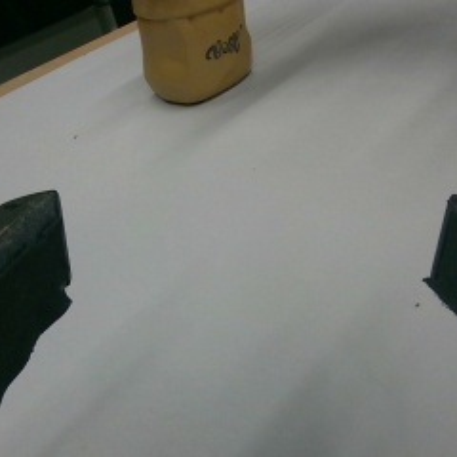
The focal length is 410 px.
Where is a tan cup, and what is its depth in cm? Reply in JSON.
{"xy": [195, 33], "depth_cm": 27.1}
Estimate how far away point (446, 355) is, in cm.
13.8
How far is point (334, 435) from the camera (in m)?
0.126
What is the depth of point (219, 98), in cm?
30.5
